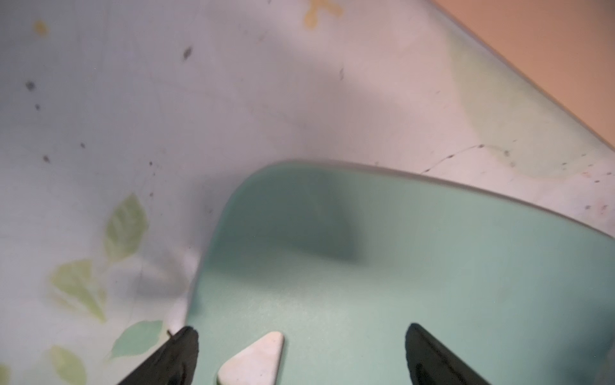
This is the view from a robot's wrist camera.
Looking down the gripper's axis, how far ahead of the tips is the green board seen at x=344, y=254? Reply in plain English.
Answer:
3.5 cm in the pointing direction.
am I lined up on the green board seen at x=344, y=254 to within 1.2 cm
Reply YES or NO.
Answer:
NO
